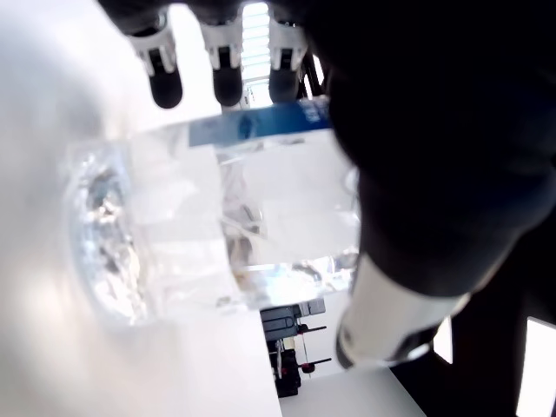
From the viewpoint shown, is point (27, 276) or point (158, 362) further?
point (158, 362)

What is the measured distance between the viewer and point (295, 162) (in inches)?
3.36

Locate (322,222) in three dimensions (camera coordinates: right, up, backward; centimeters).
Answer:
(1.1, -0.3, -8.8)

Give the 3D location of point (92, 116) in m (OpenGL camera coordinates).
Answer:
(-0.061, 0.031, -0.106)

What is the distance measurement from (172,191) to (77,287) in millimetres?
36

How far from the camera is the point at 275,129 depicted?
0.281ft

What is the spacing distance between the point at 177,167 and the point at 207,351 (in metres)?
0.150

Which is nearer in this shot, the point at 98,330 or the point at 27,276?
the point at 27,276

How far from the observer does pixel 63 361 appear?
6.5cm

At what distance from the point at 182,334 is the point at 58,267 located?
0.330 feet

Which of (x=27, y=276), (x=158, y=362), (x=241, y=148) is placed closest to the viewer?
(x=27, y=276)

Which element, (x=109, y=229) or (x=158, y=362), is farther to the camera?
(x=158, y=362)

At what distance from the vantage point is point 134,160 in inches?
3.51

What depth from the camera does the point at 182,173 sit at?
8.7cm

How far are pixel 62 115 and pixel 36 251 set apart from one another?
4.2cm

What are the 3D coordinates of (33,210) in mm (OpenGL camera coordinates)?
(-55, 0, -68)

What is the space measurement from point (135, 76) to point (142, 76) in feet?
0.043

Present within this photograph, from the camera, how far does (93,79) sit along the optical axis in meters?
0.109

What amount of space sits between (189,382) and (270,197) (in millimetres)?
114

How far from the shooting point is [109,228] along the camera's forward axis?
0.294ft

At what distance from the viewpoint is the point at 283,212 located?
0.088 metres

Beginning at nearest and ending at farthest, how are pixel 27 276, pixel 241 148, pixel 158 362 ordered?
pixel 27 276 < pixel 241 148 < pixel 158 362

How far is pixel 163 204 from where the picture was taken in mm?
89
